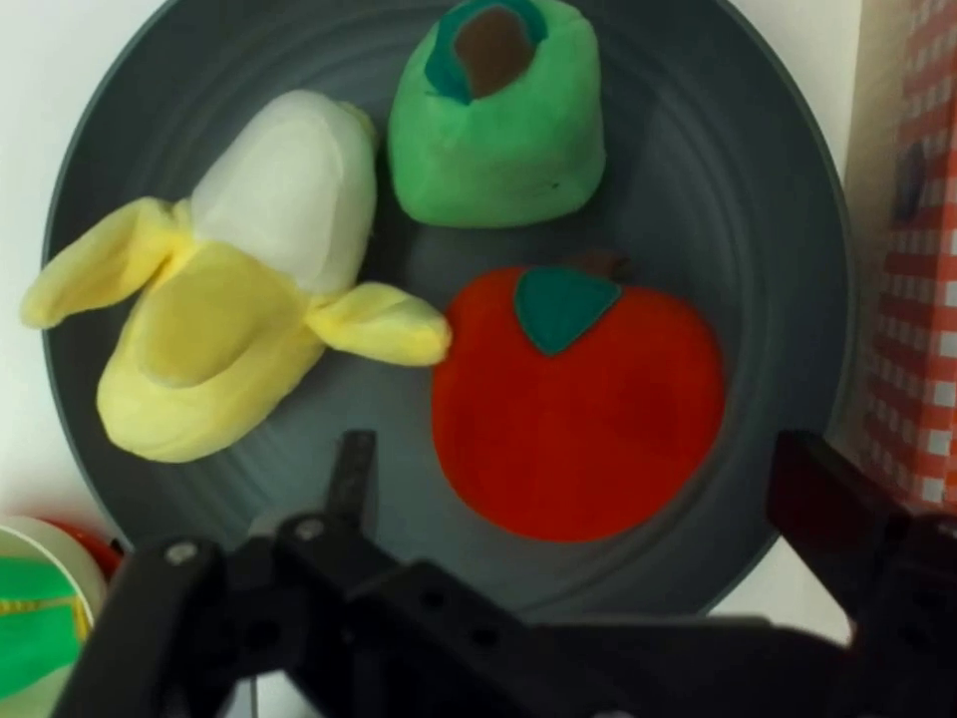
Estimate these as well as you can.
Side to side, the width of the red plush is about 3.1 in.
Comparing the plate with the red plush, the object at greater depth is the plate.
